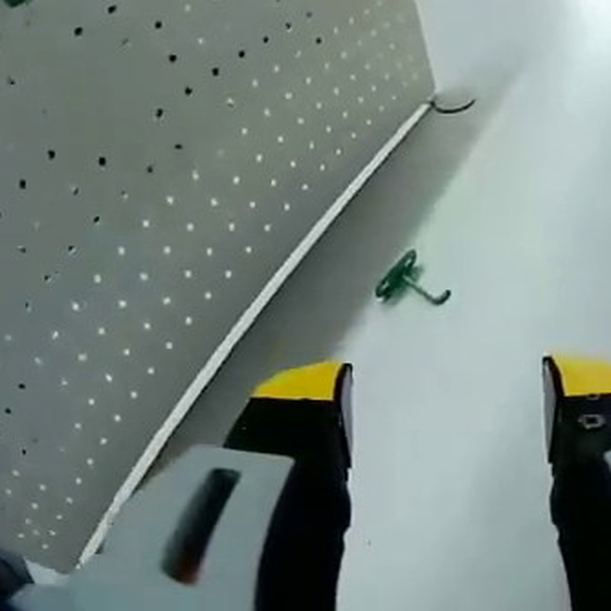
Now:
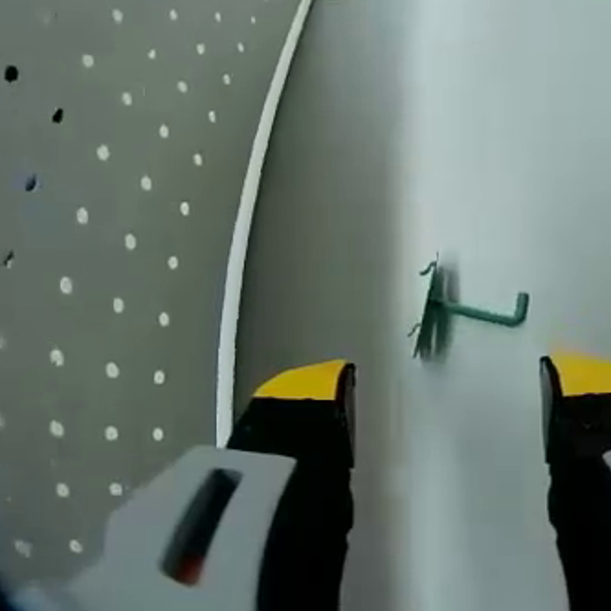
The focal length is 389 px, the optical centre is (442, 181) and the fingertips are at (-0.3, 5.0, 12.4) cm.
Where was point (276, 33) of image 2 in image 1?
[387, 126]
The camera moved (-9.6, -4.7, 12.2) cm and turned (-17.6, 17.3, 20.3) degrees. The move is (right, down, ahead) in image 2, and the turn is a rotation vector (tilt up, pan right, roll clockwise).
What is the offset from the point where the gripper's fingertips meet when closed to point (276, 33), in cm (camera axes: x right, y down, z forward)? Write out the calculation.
In image 1: (387, 126)
Lens distortion: too large to triangulate
Estimated depth ≈ 23.9 cm
Right of the camera ≈ -11.6 cm
Down from the camera ≈ -10.2 cm
Offset = (right, down, depth) − fingertips = (-11.6, -10.2, 23.9) − (-0.3, 5.0, 12.4) = (-11.3, -15.2, 11.5) cm
Between the fingers? no
